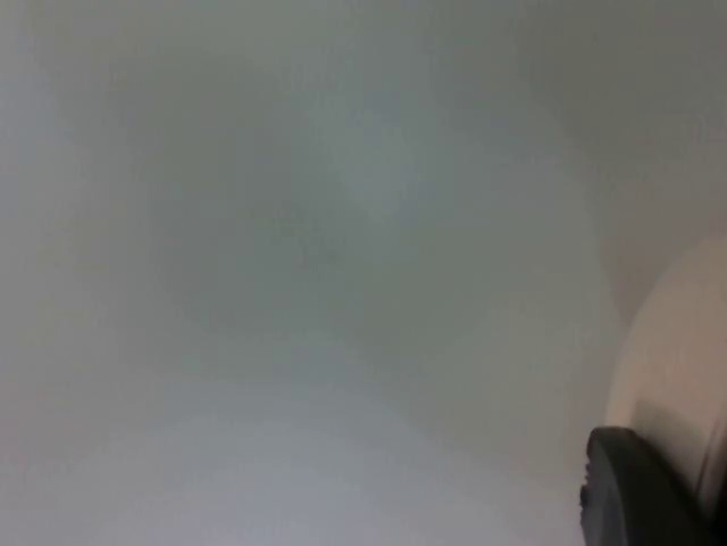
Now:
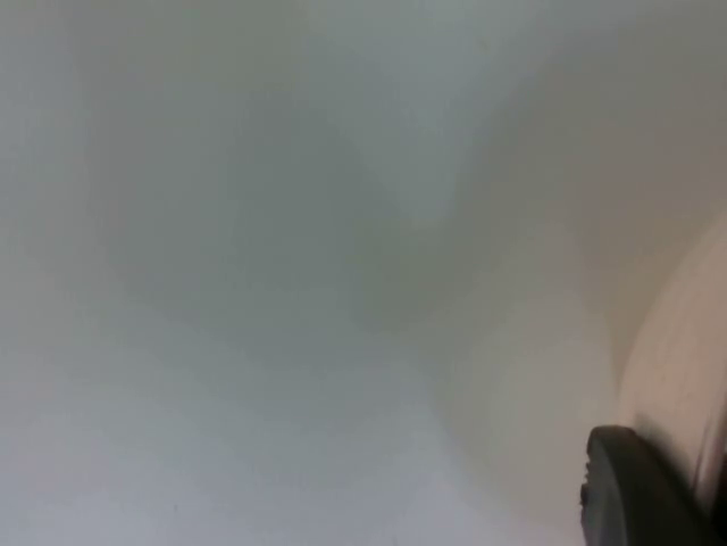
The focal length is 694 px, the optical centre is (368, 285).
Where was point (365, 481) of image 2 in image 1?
[104, 415]
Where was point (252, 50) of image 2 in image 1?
out of view
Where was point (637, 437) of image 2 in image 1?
on the gripper
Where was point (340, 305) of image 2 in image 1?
[34, 292]
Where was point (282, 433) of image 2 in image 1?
[30, 398]
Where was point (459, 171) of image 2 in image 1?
[80, 166]
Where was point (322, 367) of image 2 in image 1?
[39, 341]
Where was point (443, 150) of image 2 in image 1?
[62, 155]
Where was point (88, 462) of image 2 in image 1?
out of view
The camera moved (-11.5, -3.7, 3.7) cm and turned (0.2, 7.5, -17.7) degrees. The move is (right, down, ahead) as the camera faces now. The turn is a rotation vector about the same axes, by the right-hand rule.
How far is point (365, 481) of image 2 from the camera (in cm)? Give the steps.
Same point in image 1: (104, 415)
Lens distortion: small
Without the rotation = (104, 415) rotated by (-0.2, -7.5, 17.7) degrees = (-35, 319)
Disparity in x = -35 - 365 = -400 px
Pixels from centre = -35 - 368 = -403 px
Depth = (focal length × move right - pixels from centre × move ahead) / disparity = (694 × (-11.5) - (-403) × 3.7) / (-400) = (-7981 - (-1491.1)) / (-400) = -6489.9 / (-400) = 16.2 cm
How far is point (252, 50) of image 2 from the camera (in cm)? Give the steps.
Same point in image 1: out of view, so can't triangulate
Depth by eye ≈ 14.9 cm
